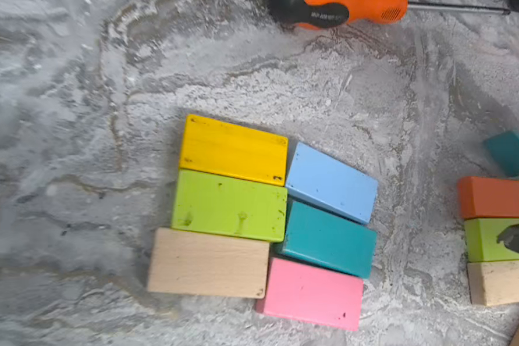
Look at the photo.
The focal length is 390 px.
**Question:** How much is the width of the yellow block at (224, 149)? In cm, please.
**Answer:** Approximately 2.3cm

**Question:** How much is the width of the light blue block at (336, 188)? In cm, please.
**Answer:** Approximately 2.5cm

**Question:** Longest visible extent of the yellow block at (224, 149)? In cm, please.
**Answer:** Approximately 4.8cm

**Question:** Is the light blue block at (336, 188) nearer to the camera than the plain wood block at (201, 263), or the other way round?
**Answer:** The plain wood block

